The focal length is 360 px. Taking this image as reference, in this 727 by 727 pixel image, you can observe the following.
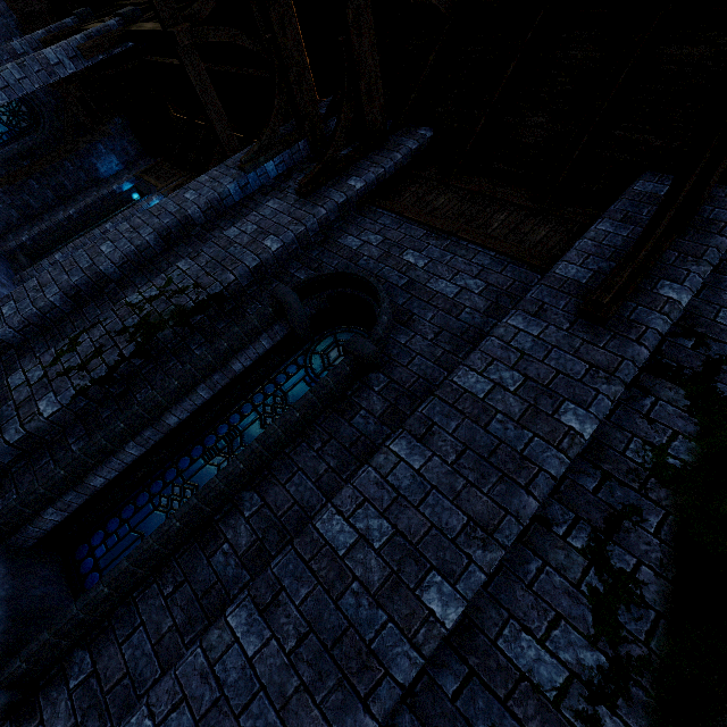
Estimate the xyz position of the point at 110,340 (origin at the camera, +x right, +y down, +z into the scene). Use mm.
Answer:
(-2855, -263, 4105)

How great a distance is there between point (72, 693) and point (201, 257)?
425cm

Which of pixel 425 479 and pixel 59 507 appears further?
pixel 59 507

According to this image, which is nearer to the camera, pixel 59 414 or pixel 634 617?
pixel 634 617

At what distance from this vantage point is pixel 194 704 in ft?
6.73

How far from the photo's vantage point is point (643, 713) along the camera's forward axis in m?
1.88

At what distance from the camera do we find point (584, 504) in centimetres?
248

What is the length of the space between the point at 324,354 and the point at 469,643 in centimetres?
298

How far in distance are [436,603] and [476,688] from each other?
0.52m

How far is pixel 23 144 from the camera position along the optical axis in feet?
45.3

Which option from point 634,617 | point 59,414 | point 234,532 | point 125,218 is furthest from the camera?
point 125,218

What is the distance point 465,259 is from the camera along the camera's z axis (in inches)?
161

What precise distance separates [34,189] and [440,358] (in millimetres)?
19390

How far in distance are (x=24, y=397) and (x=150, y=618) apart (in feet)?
9.25

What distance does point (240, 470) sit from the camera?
2922 mm

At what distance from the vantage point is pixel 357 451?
119 inches

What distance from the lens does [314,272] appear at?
14.8ft

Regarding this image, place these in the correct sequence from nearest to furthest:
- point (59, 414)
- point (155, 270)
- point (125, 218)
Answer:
point (59, 414) < point (155, 270) < point (125, 218)

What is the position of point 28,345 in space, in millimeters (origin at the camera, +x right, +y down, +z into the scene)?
(-4479, -236, 4867)

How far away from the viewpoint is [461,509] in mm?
2350

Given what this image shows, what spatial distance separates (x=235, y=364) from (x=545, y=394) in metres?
2.98

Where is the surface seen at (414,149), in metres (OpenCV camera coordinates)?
(0.74, -3.14, 5.32)

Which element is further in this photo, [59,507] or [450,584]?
[59,507]
